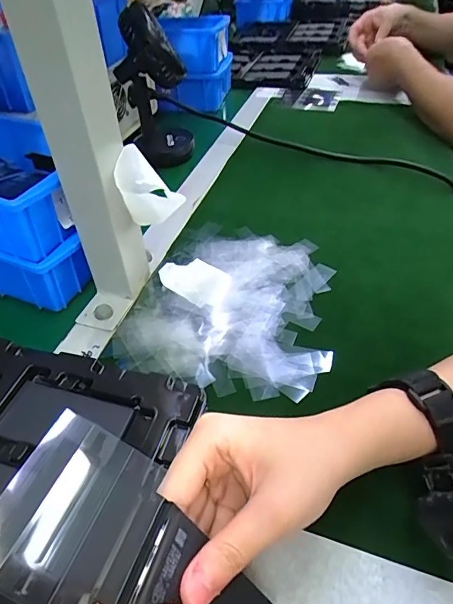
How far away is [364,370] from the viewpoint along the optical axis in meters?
0.35

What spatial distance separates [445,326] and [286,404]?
0.524 ft

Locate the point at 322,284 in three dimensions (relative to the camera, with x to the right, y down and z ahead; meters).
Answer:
(0.095, -0.017, 0.431)

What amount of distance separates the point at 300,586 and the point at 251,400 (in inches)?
4.89

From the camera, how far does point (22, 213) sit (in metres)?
0.34

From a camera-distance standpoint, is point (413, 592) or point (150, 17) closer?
point (413, 592)

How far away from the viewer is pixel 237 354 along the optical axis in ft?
1.20

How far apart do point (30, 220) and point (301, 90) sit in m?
0.89

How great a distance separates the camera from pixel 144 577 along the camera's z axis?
168mm

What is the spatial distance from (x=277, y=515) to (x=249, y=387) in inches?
5.97

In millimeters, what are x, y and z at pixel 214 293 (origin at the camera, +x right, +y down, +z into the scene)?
(-12, -9, 421)

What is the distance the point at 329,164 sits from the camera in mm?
669

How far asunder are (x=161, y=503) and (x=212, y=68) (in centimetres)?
73.6

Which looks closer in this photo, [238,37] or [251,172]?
[251,172]

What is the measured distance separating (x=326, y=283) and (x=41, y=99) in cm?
29.1

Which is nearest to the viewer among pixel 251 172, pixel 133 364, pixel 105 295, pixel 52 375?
pixel 52 375

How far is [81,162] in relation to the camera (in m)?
0.33

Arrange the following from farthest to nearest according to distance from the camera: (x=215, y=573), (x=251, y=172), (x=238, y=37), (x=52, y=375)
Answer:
(x=238, y=37)
(x=251, y=172)
(x=52, y=375)
(x=215, y=573)

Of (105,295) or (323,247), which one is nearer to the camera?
(105,295)

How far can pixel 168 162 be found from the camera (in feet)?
2.12

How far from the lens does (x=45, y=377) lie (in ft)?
1.04

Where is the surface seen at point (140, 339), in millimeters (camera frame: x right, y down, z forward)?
(-76, 33, 383)

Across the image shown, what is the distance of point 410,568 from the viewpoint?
249 millimetres
